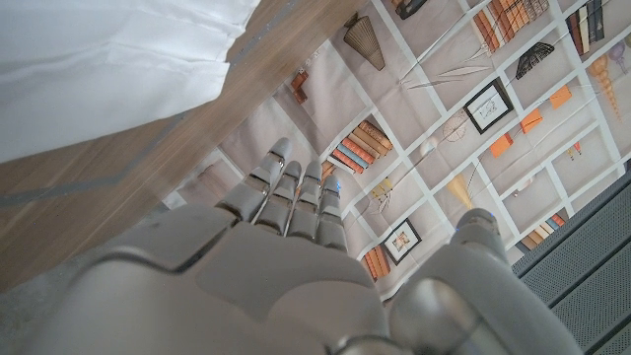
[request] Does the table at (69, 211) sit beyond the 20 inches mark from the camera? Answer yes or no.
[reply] No
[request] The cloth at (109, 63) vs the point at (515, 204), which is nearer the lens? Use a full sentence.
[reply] Weighing the cloth at (109, 63) against the point at (515, 204) for camera distance, the nearer is the cloth at (109, 63).
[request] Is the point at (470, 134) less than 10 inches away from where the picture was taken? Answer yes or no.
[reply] No
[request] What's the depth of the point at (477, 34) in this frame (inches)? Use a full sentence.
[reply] From where the picture was taken, the point at (477, 34) is about 22.2 inches away.
